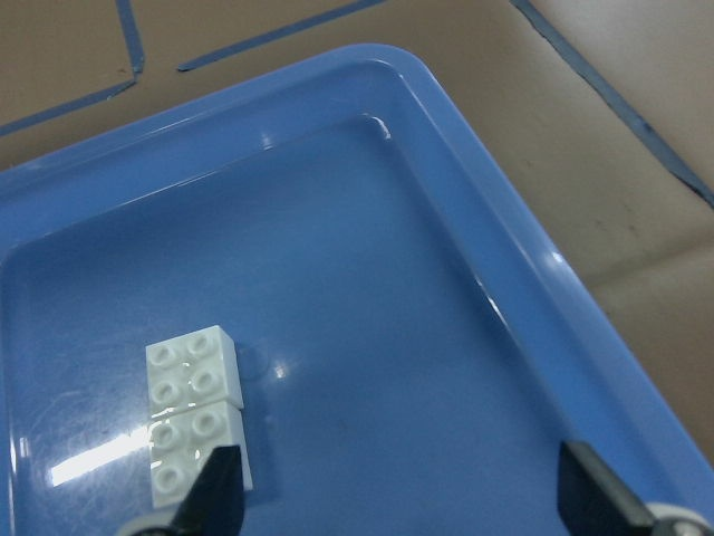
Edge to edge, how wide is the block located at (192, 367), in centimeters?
Approximately 3.8 centimeters
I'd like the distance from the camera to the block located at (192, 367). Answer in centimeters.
Approximately 22.3 centimeters
